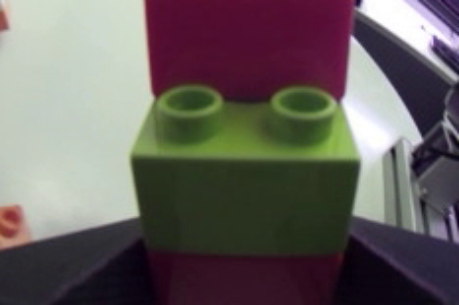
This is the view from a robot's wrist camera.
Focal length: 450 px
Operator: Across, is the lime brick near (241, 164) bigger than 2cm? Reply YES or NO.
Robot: YES
